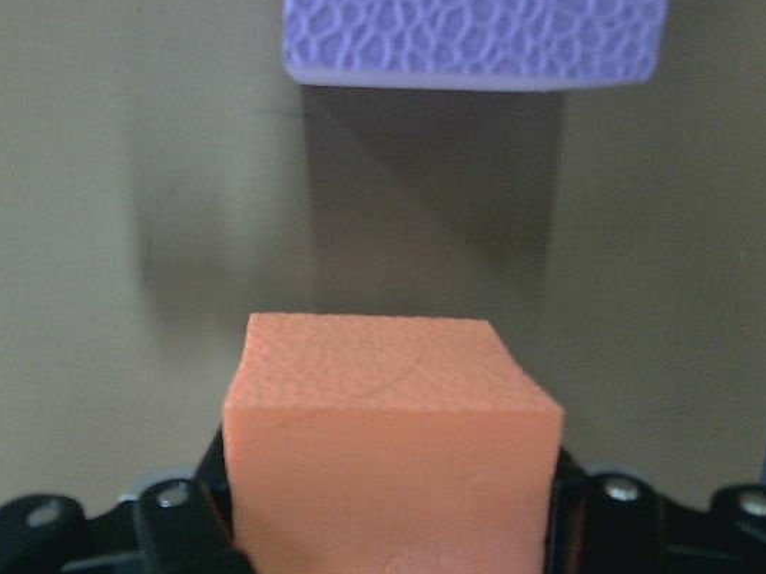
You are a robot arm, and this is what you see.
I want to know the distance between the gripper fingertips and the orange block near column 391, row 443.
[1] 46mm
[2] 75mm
1

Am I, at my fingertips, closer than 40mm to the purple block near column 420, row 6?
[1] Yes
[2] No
2

